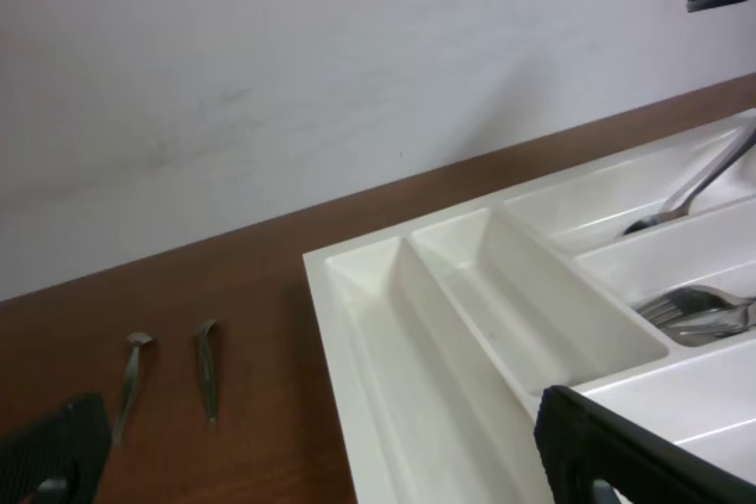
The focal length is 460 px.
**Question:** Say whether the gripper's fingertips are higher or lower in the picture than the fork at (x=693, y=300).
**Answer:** lower

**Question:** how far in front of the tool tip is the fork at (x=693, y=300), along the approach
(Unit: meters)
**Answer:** around 0.182 meters

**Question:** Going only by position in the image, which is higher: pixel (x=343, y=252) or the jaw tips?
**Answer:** pixel (x=343, y=252)

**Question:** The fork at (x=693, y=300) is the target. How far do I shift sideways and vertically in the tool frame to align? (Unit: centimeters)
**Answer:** right 24.2 centimeters, down 8.6 centimeters

